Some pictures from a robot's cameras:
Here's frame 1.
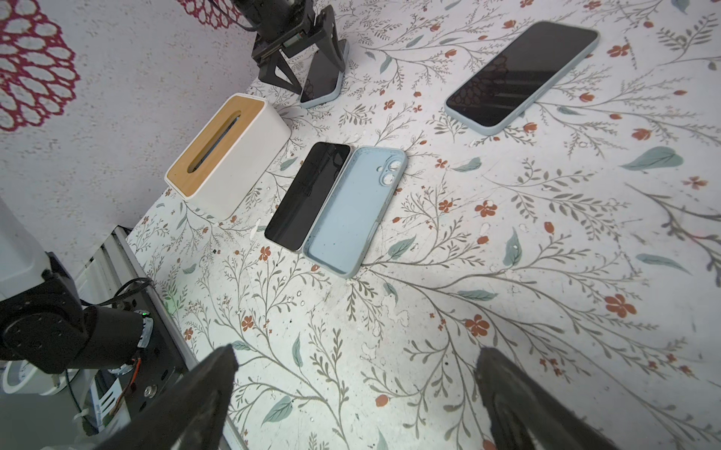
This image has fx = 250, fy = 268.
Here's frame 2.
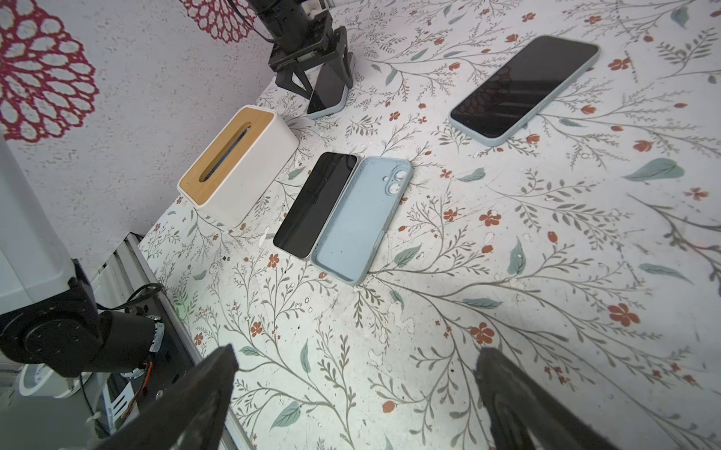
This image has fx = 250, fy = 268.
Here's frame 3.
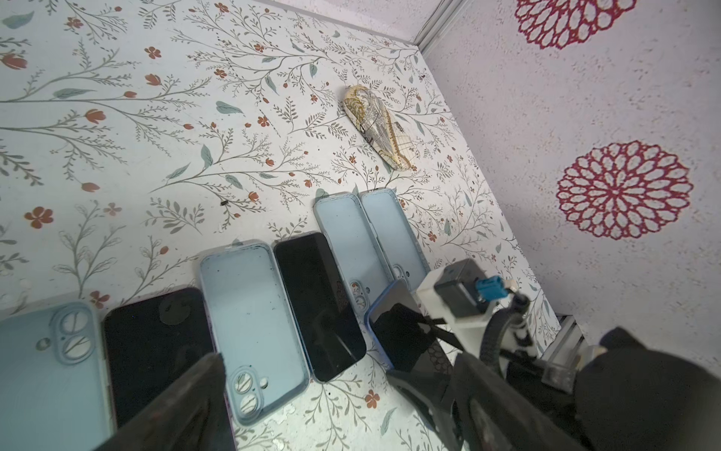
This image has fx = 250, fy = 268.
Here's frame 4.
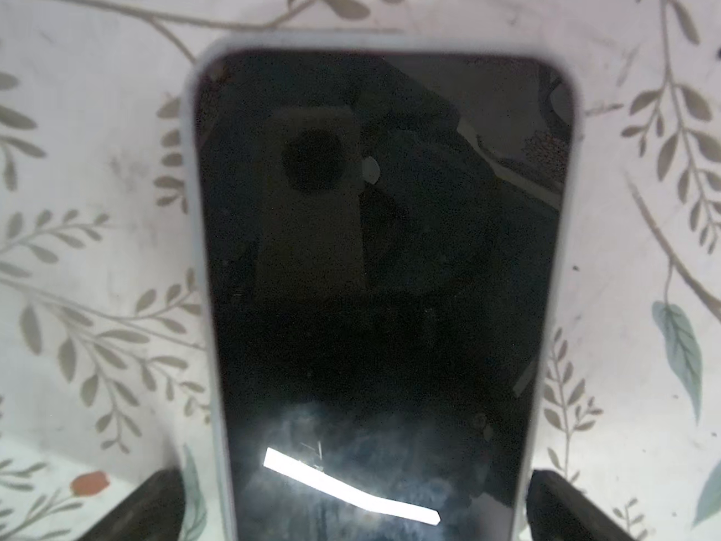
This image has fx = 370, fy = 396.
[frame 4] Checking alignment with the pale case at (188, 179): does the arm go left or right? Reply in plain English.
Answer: The lateral correction needed for the pale case at (188, 179) is to the left.
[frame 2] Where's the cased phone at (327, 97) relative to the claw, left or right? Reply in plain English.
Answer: The lateral correction needed for the cased phone at (327, 97) is to the left.
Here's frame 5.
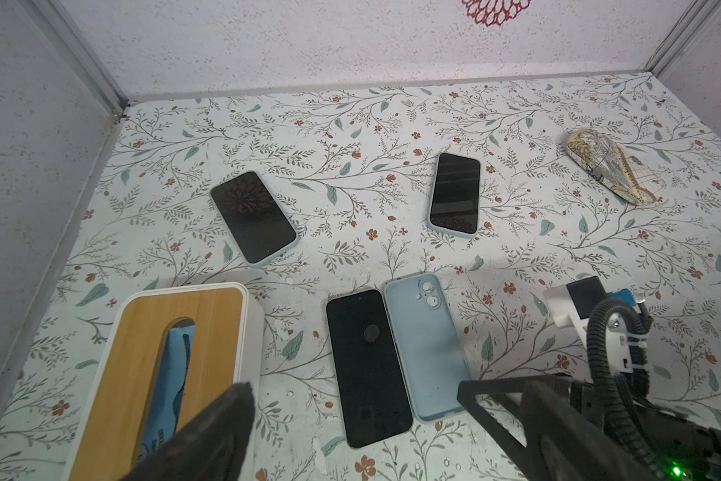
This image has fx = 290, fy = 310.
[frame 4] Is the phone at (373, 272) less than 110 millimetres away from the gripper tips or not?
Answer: yes
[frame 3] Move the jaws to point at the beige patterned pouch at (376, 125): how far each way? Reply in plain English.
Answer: To center the beige patterned pouch at (376, 125) on the tool axis, the gripper moves 54 millimetres to the right and 36 millimetres up.
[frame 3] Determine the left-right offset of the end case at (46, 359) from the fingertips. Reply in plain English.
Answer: Taken left-right from the claw, the end case at (46, 359) is located 209 millimetres to the left.
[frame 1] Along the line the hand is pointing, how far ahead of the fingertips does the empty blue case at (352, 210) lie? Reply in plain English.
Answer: Moving straight along its axis, the tool tip reaches the level of the empty blue case at (352, 210) after 204 millimetres.
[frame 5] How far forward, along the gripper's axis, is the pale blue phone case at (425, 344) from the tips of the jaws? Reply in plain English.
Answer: Looking down the gripper's axis, the fingertips are behind the pale blue phone case at (425, 344) by 182 millimetres.
